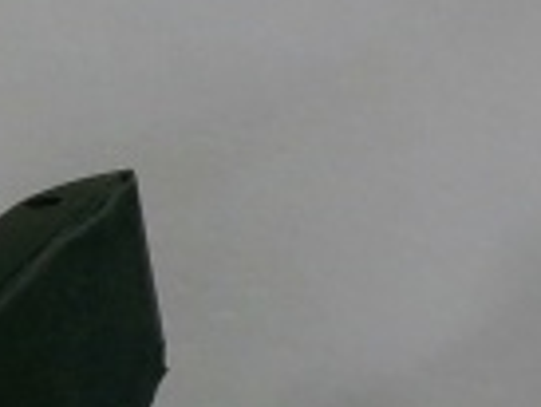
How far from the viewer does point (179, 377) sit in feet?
0.463

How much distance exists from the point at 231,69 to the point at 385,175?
0.127ft

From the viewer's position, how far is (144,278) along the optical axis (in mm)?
99

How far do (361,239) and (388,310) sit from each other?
15 mm

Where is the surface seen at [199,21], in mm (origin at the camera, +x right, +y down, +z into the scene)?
(-13, -37, 186)

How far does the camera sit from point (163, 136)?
16.9cm

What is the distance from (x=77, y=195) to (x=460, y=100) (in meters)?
0.102

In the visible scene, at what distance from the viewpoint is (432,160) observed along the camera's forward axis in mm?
167

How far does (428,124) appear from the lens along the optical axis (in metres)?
0.171

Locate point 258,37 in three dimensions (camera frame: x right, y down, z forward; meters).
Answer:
(-0.001, -0.034, 0.184)

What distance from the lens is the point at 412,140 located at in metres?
0.169

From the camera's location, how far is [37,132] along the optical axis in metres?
0.169

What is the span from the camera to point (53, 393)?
0.260 feet

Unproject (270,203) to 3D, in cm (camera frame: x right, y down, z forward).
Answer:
(0.1, 0.0, 16.0)

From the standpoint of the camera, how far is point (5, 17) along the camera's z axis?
185 mm

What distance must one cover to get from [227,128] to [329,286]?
39 millimetres
